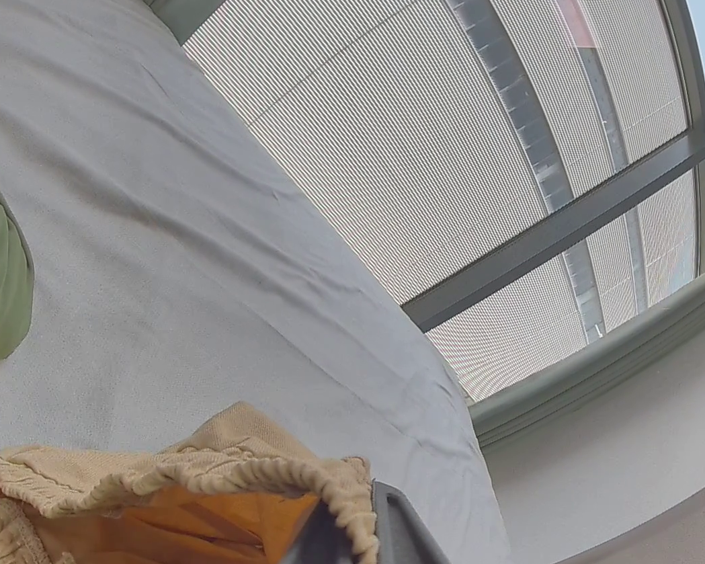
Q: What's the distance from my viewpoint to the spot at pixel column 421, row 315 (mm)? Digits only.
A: 1497
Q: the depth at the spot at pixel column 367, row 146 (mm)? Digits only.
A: 1174
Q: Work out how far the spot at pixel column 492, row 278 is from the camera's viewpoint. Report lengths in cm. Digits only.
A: 139.1
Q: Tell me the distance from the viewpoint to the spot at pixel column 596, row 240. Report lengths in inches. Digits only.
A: 53.3
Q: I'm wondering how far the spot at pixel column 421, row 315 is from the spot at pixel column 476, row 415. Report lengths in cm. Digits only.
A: 74.5
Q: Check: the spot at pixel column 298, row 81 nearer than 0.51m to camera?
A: no
